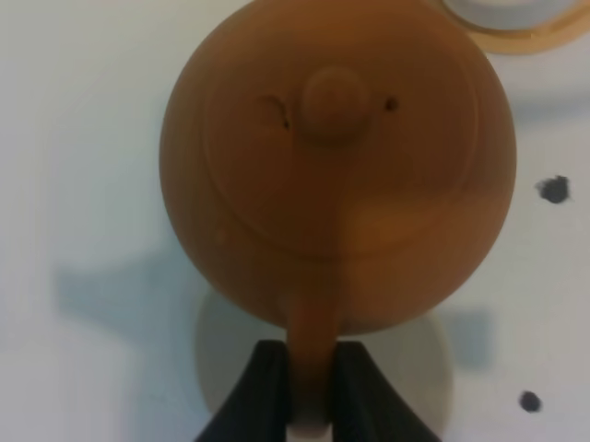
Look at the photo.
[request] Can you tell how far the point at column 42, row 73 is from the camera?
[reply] About 0.276 m
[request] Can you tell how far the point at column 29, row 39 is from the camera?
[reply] About 0.276 m
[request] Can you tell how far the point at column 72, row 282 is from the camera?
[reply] About 0.287 m
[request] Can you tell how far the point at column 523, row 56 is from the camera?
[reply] About 0.196 m
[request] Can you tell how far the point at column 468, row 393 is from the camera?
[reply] About 0.216 m
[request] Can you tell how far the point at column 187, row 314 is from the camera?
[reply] About 0.262 m
